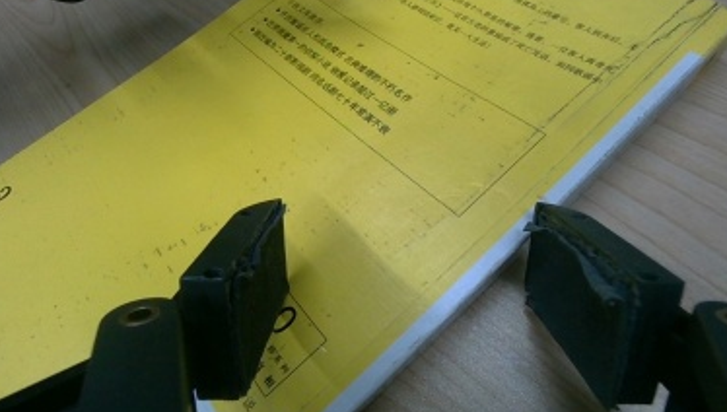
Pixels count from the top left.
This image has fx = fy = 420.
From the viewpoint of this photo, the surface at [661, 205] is 0.112 m away.
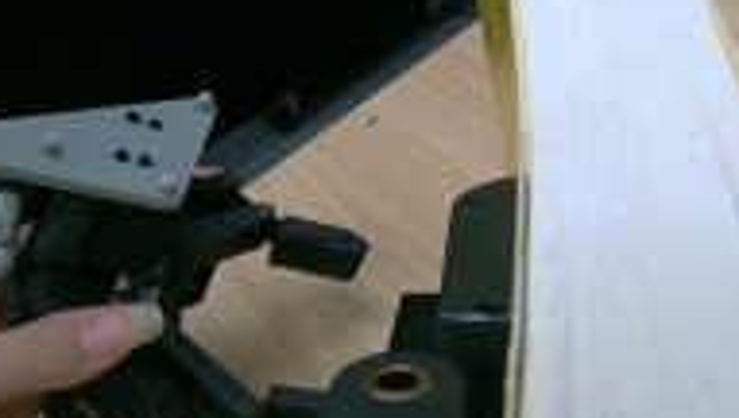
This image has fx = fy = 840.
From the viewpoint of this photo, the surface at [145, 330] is 0.295 m away.
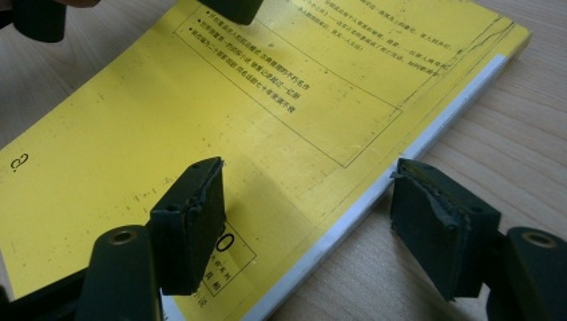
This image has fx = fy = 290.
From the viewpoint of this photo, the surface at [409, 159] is 0.084 m away.
